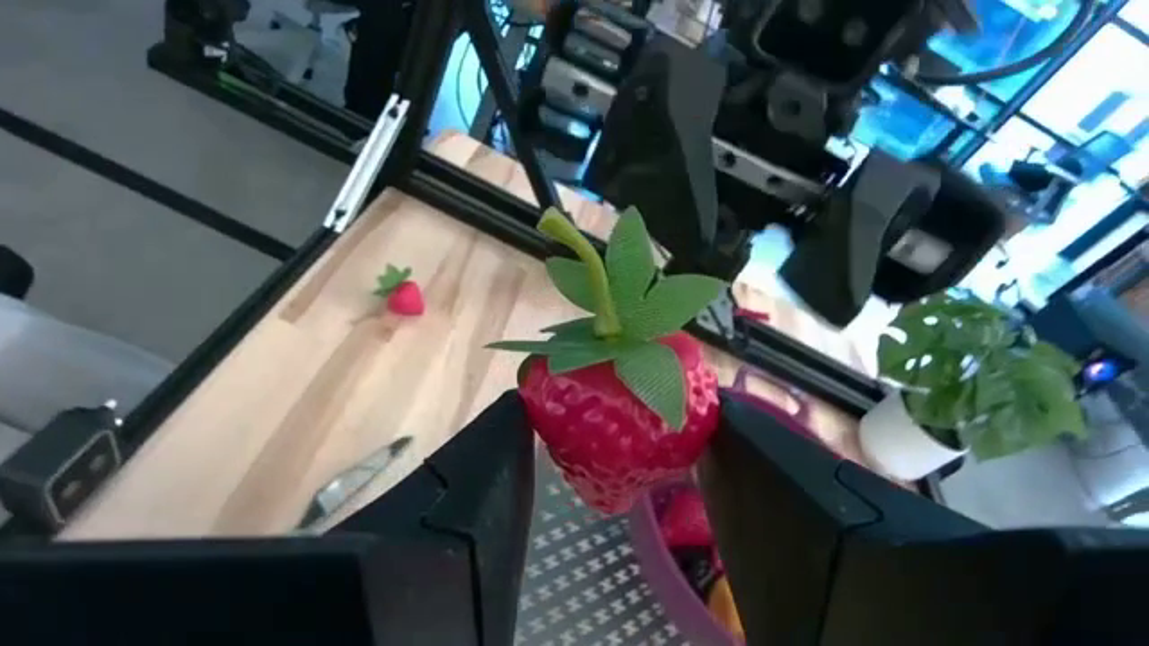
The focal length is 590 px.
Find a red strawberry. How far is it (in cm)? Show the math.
Location: (684, 523)
Opposite edges: (675, 494), (690, 546)
Span in the image = sqrt((690 - 675)^2 + (546 - 494)^2) = 54 px
Physical span ≈ 2.7 cm
Distance = focal length * physical span / span in the image = 590 * 2.7 / 54 = 29.5 cm
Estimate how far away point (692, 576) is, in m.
0.30
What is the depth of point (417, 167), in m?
0.69
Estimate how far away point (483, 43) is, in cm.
55.1
